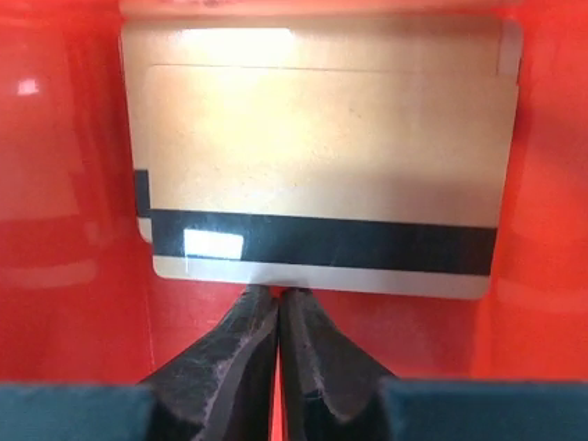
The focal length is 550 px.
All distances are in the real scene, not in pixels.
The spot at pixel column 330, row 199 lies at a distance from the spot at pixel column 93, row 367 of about 74 millimetres.
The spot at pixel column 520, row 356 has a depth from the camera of 131 millimetres.
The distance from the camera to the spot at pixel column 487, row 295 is 149 millimetres.
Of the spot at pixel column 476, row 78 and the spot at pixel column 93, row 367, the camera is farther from the spot at pixel column 93, row 367.
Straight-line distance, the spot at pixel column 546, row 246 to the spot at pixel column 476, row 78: 38 millimetres.
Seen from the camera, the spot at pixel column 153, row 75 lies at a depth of 122 millimetres.
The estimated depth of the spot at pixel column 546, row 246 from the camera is 115 millimetres.
